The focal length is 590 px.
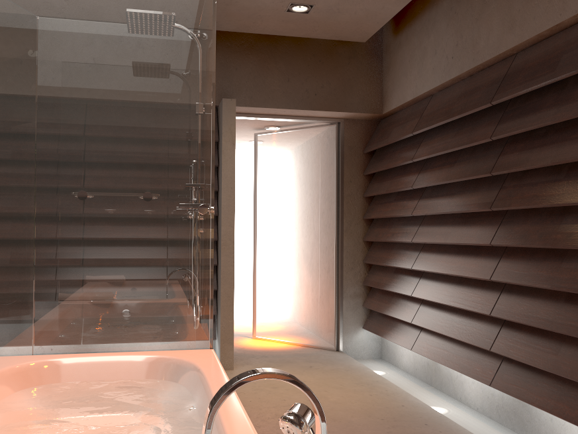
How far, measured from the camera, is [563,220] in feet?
8.88

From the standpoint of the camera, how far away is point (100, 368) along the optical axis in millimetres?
2343

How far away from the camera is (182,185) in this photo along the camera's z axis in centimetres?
255

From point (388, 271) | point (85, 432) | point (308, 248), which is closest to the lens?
point (85, 432)

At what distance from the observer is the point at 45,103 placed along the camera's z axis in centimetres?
243

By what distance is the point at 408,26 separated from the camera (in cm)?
441

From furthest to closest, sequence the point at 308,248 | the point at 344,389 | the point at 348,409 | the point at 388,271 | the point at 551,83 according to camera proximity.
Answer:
the point at 308,248
the point at 388,271
the point at 344,389
the point at 348,409
the point at 551,83

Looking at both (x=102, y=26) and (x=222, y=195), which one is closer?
(x=102, y=26)

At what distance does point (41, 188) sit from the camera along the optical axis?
2.42 metres

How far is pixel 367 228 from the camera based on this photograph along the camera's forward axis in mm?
5095

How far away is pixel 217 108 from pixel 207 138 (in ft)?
7.09

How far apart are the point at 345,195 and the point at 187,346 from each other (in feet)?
9.15

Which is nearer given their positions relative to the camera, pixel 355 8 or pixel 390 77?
pixel 355 8

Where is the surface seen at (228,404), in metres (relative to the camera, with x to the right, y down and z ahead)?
(-0.18, 0.55, 1.71)

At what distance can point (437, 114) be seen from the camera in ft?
12.7

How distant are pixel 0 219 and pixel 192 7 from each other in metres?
1.21

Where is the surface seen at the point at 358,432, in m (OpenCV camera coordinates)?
(0.35, 1.09, 2.97)

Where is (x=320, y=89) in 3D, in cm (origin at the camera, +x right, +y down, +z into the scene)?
(25, -103, 477)

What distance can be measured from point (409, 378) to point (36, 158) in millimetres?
3125

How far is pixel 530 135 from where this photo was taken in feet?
9.86

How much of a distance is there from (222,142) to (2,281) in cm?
222

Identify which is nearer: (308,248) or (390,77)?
(390,77)

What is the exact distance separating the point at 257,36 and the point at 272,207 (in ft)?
5.19
